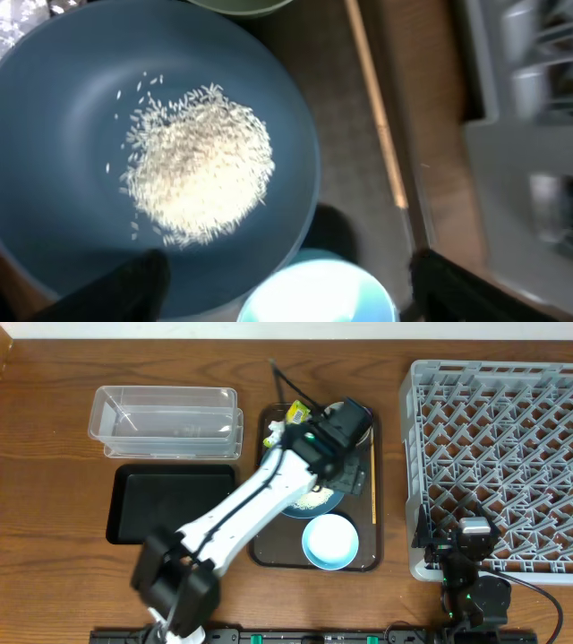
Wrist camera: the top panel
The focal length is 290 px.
(1) Looking at the image, is the plate seen at (x=54, y=179) situated on the gripper's left or right?
Solution: For the plate seen at (x=54, y=179), it's left.
